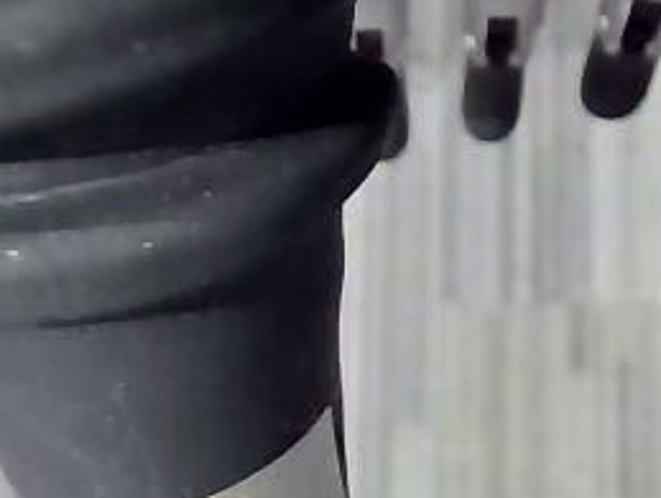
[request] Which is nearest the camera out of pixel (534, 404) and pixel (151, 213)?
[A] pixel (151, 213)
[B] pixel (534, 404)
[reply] [A] pixel (151, 213)
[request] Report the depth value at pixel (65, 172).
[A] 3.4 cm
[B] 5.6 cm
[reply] [B] 5.6 cm
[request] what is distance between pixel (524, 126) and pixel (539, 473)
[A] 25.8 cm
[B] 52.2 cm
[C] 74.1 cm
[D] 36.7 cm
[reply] [A] 25.8 cm
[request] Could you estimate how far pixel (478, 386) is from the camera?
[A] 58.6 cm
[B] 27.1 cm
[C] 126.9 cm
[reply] [A] 58.6 cm
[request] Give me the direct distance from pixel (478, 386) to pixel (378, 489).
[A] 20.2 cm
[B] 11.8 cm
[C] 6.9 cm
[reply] [B] 11.8 cm
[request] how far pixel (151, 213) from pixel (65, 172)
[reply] 0.6 cm
